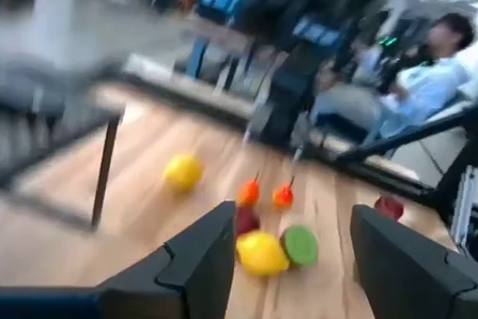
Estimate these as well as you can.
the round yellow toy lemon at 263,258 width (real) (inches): 1.8
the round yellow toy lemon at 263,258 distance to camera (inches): 14.8
